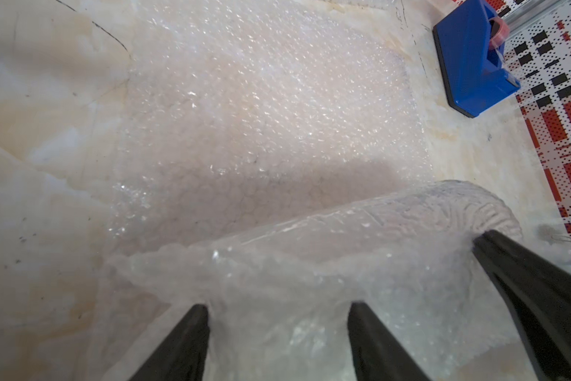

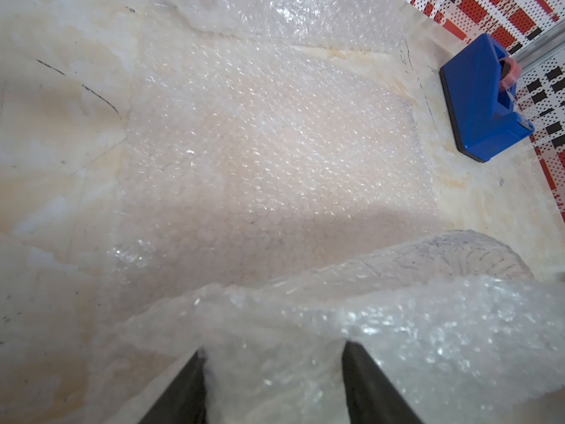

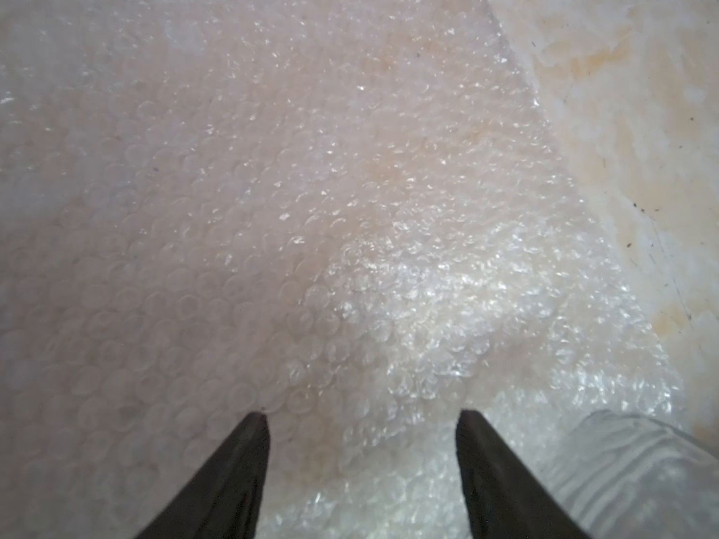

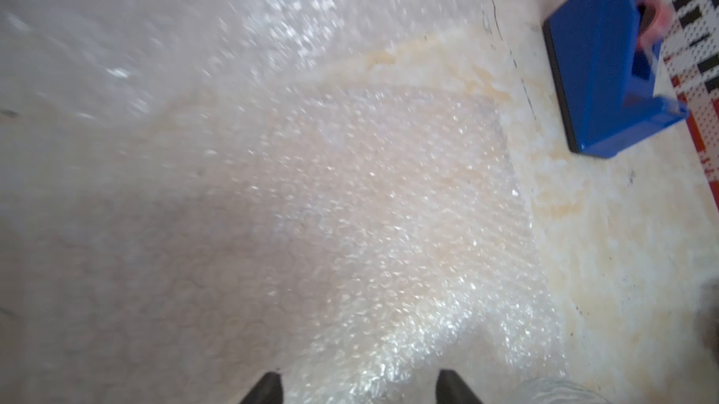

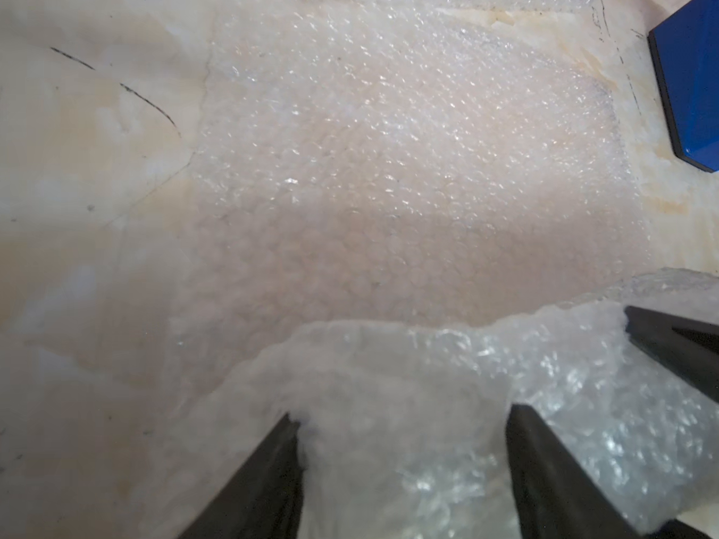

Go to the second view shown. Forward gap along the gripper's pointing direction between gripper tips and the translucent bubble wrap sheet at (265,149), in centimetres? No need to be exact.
Along where the gripper points, the separation between its tips and the translucent bubble wrap sheet at (265,149) is 13 centimeters.

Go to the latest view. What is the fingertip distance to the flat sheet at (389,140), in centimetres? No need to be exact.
Straight-line range from the fingertips to the flat sheet at (389,140): 13 centimeters.

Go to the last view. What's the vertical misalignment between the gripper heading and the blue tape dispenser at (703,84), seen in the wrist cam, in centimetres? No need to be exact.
From the hand camera's perspective, the blue tape dispenser at (703,84) is offset from the gripper centerline by 5 centimeters up.

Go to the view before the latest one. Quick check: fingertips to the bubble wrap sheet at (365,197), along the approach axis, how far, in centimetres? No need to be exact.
Ignoring sideways offset, the bubble wrap sheet at (365,197) is ahead of the fingertips along the gripper's pointing direction by 10 centimeters.

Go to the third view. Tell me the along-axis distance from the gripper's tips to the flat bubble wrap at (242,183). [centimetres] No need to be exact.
The approach-axis offset between the TCP and the flat bubble wrap at (242,183) is 7 centimeters.

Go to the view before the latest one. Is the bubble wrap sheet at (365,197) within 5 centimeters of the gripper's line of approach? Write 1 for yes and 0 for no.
1

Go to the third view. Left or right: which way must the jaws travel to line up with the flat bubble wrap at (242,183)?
Relative to my fingers, the flat bubble wrap at (242,183) is on my left.

